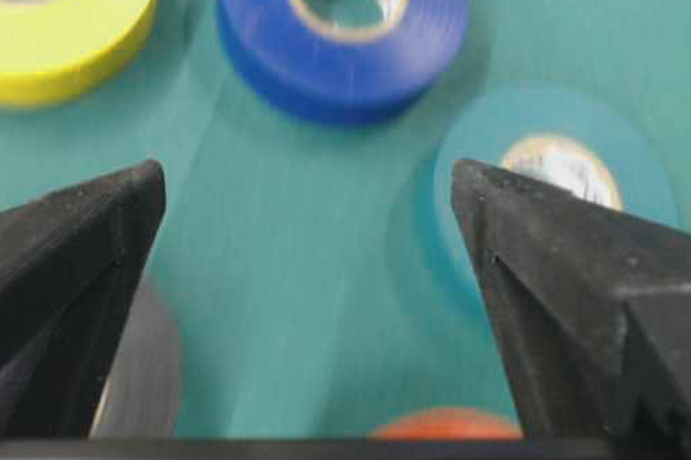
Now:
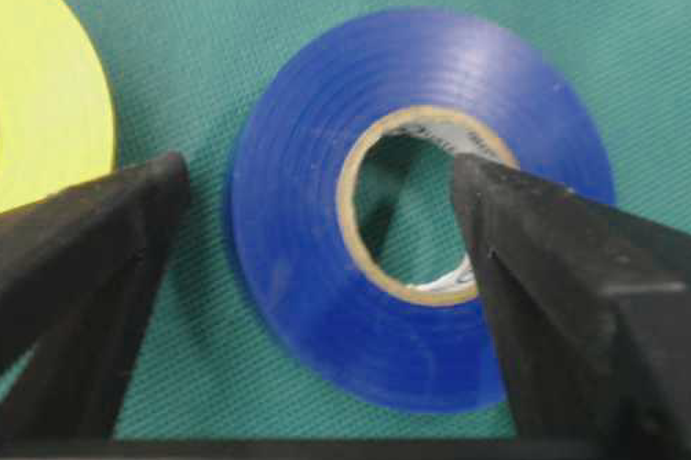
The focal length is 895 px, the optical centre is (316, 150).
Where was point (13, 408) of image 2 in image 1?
on the gripper
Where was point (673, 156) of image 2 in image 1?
out of view
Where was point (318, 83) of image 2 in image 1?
out of view
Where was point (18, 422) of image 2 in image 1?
on the gripper
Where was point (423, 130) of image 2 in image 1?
out of view
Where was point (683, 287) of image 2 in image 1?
on the gripper
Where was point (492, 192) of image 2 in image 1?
on the gripper
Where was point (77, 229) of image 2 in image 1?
on the gripper
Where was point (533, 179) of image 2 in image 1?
on the gripper
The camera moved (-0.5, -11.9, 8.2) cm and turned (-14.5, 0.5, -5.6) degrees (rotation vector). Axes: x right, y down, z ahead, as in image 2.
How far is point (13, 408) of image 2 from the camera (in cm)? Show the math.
Match in image 1: it moves with the camera, so can't triangulate
Depth by eye ≈ 11.8 cm
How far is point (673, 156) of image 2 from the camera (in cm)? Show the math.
Match in image 1: out of view, so can't triangulate
Depth by eye ≈ 19.4 cm
